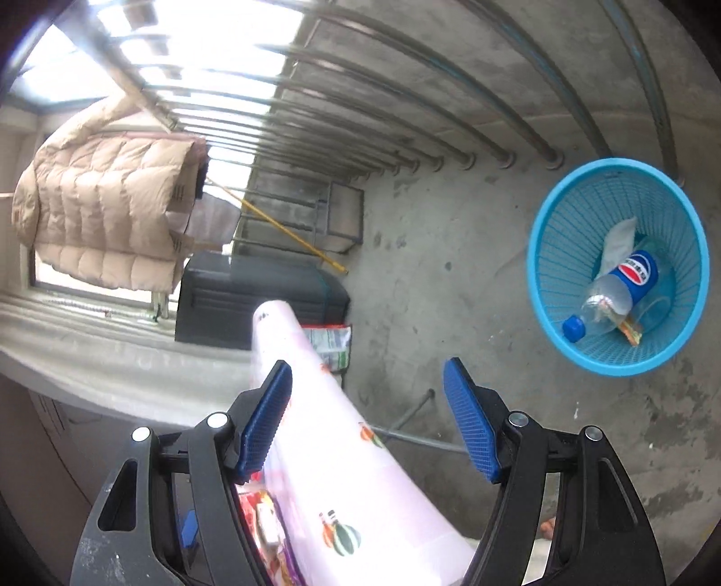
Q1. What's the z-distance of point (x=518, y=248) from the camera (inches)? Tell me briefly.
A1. Depth: 21.7in.

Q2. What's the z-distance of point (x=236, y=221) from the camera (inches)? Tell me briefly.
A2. Depth: 51.3in.

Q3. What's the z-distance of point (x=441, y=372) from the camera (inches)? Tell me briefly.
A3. Depth: 28.5in.

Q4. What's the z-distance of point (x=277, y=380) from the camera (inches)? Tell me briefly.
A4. Depth: 4.0in.

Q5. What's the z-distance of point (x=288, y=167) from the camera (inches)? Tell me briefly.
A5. Depth: 59.2in.

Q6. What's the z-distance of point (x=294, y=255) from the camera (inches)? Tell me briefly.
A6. Depth: 66.5in.

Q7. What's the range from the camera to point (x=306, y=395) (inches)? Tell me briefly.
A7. Around 12.6in.

